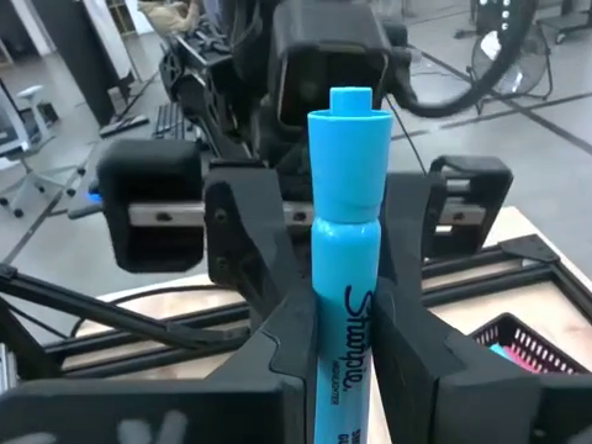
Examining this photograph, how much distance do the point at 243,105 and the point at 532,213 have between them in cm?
209.2

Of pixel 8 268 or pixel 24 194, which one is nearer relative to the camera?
pixel 8 268

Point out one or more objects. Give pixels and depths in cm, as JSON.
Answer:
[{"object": "blue marker", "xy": [345, 284], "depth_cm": 8.8}]

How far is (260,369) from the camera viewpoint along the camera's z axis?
0.061 m

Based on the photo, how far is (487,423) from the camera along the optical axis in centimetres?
4.5

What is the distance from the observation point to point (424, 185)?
16.9cm

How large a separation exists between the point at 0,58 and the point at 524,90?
5213 mm

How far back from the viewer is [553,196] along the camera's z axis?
2.062 meters

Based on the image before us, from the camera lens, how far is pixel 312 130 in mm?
81

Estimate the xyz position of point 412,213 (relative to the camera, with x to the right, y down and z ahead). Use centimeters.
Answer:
(4.8, -0.3, 16.3)

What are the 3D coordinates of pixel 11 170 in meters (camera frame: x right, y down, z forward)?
(-2.551, -0.459, 3.614)

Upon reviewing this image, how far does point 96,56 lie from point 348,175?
425.8cm

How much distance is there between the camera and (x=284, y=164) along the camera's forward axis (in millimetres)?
193

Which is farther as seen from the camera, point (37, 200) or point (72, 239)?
point (37, 200)

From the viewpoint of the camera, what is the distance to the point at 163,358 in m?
0.555

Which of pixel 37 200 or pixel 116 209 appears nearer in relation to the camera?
pixel 116 209

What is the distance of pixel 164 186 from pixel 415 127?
10.118 feet

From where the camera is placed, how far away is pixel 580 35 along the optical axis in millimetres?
3961
